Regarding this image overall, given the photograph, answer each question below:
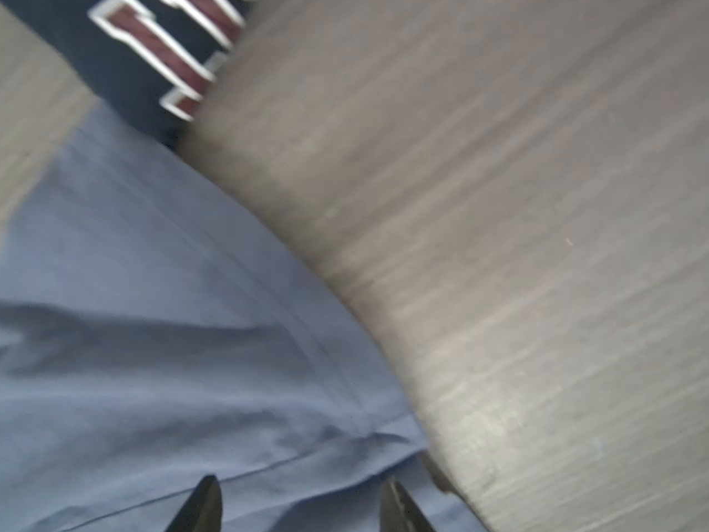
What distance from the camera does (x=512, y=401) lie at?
0.151 m

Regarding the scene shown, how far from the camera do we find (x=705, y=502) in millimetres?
149

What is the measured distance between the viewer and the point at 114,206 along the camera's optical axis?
0.497 ft

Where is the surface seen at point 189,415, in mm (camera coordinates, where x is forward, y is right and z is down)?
(158, -75, 63)

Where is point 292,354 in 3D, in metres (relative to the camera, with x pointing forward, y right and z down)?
(0.154, -0.027, 0.035)

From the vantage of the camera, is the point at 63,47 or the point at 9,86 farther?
the point at 9,86

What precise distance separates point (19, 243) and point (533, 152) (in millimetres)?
217

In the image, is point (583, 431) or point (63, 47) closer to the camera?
point (63, 47)

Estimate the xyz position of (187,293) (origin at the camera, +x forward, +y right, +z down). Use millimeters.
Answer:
(155, -74, 11)

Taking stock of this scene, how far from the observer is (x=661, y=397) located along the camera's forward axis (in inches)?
5.80

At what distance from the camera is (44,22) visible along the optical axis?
0.123 meters

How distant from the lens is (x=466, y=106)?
143mm

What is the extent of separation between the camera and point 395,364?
15.2cm

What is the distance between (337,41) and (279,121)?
1.35 inches

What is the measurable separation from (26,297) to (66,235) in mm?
38

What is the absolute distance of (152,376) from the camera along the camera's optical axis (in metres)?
0.157

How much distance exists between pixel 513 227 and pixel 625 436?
3.31 inches

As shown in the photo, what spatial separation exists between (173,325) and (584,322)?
0.165 m

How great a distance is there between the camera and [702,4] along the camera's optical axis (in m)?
0.138

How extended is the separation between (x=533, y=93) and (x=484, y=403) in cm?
10.8
